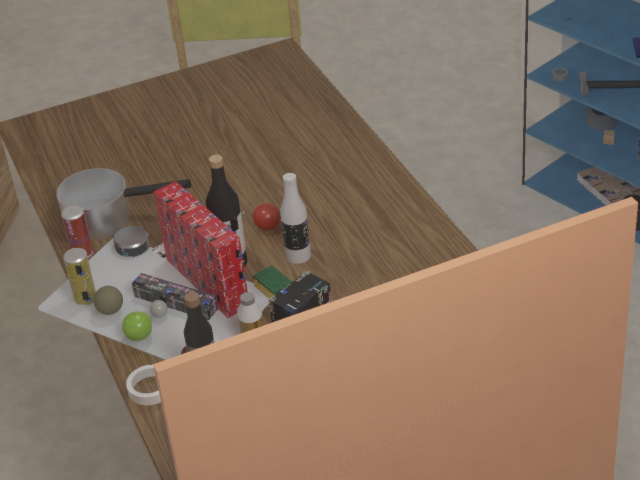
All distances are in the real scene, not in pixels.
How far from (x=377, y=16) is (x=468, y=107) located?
793 mm

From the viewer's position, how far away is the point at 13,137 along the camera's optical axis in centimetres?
370.2

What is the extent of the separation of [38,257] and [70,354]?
52.0 centimetres

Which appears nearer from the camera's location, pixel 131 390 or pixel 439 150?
pixel 131 390

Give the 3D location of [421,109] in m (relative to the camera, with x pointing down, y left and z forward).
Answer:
(-0.491, -0.382, 5.116)

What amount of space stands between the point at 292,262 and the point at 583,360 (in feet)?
2.702

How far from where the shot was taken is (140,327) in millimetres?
2980

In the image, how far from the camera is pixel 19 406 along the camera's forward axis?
4047 millimetres

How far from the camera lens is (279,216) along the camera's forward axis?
3275 mm

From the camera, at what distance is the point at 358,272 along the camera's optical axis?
3149 mm

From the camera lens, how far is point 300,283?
9.895ft

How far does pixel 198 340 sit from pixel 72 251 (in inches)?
17.57

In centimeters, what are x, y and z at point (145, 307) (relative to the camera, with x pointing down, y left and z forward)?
(15.4, 39.8, 310.6)

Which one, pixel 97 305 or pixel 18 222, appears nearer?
pixel 97 305

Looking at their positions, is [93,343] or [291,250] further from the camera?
[93,343]

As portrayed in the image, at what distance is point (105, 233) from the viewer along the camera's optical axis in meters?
3.315

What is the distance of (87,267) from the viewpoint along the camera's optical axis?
3.074m
